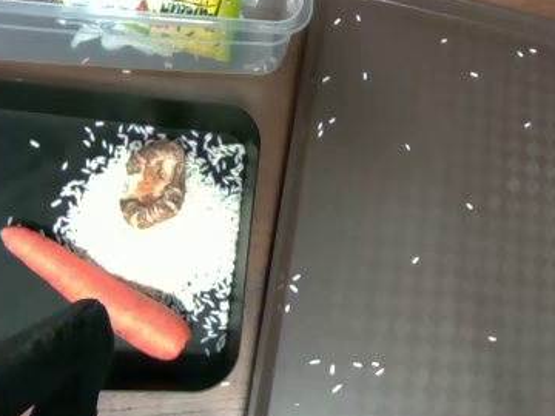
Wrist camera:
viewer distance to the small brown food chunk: 335 millimetres
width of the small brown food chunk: 39 millimetres
